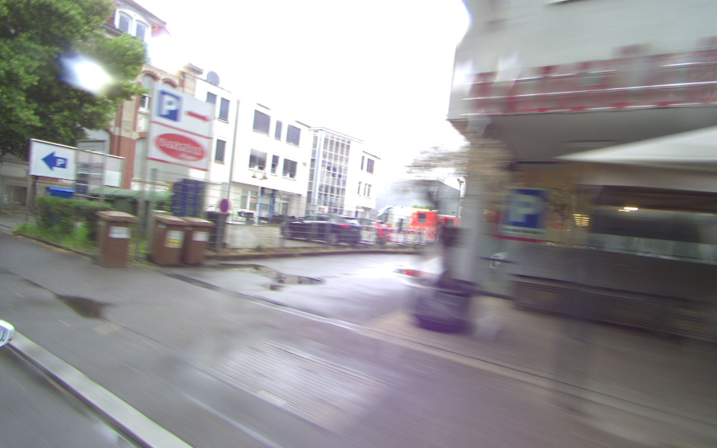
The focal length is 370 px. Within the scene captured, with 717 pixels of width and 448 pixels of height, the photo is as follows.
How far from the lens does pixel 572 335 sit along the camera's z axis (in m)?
5.66

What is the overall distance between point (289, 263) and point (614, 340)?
808 centimetres

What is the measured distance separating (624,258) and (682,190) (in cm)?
495

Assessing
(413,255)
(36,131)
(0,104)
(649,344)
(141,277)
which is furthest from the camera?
(413,255)

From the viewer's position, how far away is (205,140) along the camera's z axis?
923cm

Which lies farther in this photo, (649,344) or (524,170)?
(524,170)

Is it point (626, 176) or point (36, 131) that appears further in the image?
point (36, 131)

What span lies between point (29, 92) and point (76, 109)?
1.54 m

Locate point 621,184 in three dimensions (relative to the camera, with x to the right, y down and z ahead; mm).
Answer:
(2160, -396, 3038)

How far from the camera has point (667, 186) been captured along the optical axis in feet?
9.51

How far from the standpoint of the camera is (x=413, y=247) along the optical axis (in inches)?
886

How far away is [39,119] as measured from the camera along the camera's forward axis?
14.1 meters

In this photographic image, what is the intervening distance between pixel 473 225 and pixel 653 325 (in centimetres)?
396

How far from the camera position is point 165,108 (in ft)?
27.3

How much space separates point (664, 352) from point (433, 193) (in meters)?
3.94

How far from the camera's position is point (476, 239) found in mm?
5970

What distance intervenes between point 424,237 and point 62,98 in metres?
21.5

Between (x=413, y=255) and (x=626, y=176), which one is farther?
(x=413, y=255)

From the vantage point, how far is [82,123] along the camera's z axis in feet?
48.0

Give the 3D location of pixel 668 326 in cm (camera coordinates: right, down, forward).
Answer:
(501, 144, 599)

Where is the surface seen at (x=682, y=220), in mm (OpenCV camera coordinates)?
(6099, -240, 6983)

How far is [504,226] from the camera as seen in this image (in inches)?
330

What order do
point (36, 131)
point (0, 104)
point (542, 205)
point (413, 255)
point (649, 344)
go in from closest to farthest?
point (649, 344) → point (542, 205) → point (0, 104) → point (36, 131) → point (413, 255)
